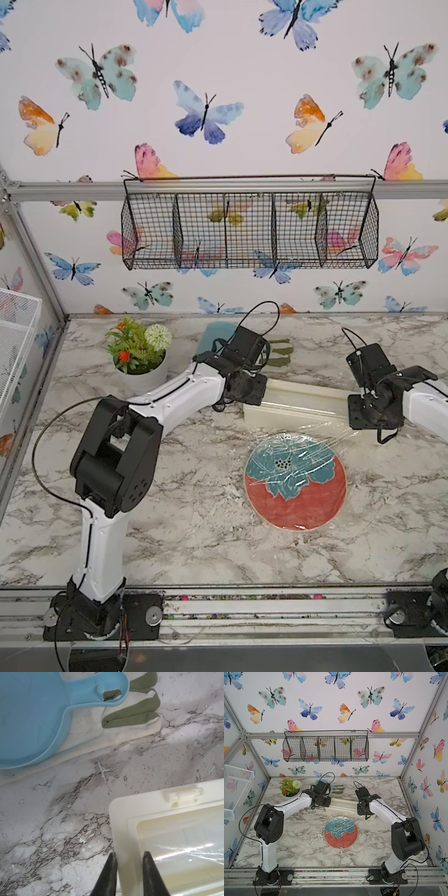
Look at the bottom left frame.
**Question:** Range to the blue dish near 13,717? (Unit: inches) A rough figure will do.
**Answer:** Approximately 7 inches

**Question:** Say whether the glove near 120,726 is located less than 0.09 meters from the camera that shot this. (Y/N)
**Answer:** N

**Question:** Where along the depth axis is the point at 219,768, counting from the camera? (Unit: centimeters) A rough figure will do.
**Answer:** Approximately 17 centimeters

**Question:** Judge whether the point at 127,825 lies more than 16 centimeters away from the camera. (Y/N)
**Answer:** N

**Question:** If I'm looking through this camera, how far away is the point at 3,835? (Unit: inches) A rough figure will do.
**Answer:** Approximately 7 inches

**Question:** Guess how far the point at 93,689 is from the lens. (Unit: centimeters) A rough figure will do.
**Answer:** Approximately 15 centimeters

